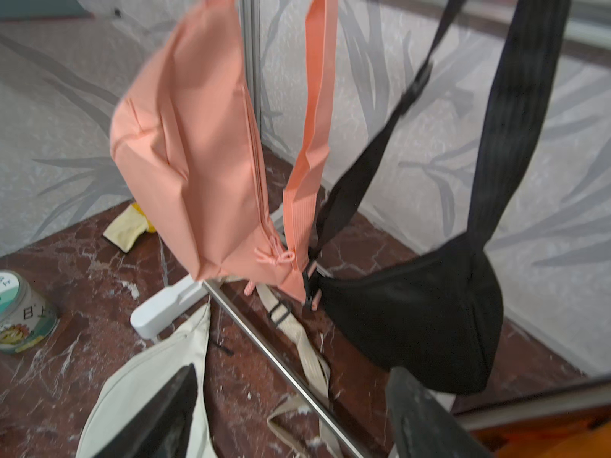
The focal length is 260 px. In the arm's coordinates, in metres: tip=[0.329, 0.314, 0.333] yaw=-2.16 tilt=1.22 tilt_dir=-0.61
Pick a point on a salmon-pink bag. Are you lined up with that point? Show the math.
Salmon-pink bag: pixel (185, 139)
Spot straight below the gripper: (277, 456)
Offset right in the picture ≈ -0.092 m
Offset up in the picture ≈ 0.179 m
Picture right, in the arm's axes = (cos(yaw), sin(yaw)) = (cos(-2.16), sin(-2.16)) = (-0.556, -0.831)
Picture up, in the arm's axes = (-sin(yaw), cos(yaw)) = (0.831, -0.556)
Move = offset right · picture right + offset up · picture up = -0.092 · (-0.556, -0.831) + 0.179 · (0.831, -0.556) = (0.200, -0.023) m
New position = tip + move = (0.329, 0.314) + (0.200, -0.023) = (0.529, 0.291) m
Length of the move = √(0.200² + (-0.023)²) = 0.201 m
Lined up (within 0.02 m)? 0.201 ≥ 0.02, so no
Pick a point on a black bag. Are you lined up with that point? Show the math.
Black bag: pixel (419, 315)
Spot straight below the gripper: (277, 456)
Offset right in the picture ≈ 0.137 m
Offset up in the picture ≈ 0.092 m
Picture right, in the arm's axes = (cos(yaw), sin(yaw)) = (cos(-2.16), sin(-2.16)) = (-0.556, -0.831)
Picture up, in the arm's axes = (-sin(yaw), cos(yaw)) = (0.831, -0.556)
Move = offset right · picture right + offset up · picture up = 0.137 · (-0.556, -0.831) + 0.092 · (0.831, -0.556) = (0.000, -0.165) m
New position = tip + move = (0.329, 0.314) + (0.000, -0.165) = (0.329, 0.149) m
Length of the move = √(0.000² + (-0.165)²) = 0.165 m
Lined up (within 0.02 m)? 0.165 ≥ 0.02, so no
